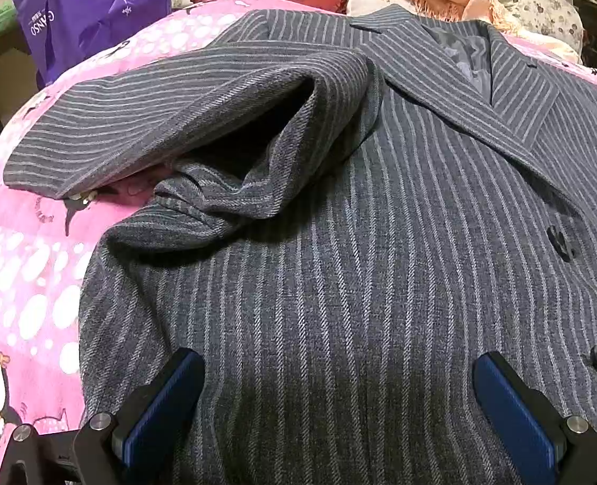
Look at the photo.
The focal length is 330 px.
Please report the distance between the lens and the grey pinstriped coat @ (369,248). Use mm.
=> About 126 mm
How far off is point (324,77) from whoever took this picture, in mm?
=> About 100 mm
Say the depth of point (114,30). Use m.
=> About 0.432 m
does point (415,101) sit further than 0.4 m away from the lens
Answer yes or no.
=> No
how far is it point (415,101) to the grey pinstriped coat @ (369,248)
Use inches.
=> About 5.3 in
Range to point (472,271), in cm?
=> About 11.5 cm
